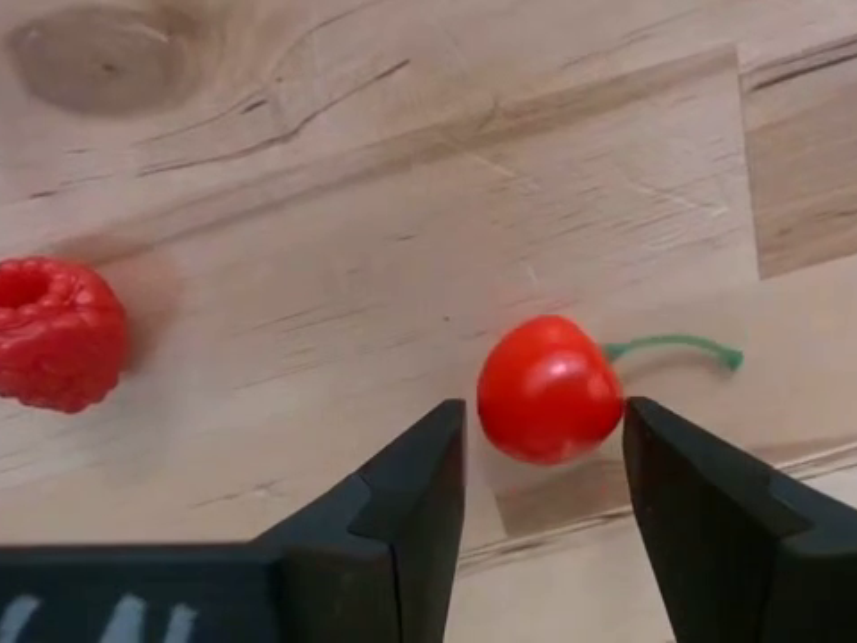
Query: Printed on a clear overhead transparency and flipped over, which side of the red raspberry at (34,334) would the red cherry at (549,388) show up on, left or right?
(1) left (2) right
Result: 1
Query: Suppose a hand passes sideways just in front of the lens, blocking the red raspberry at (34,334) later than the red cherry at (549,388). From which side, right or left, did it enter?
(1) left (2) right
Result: 2
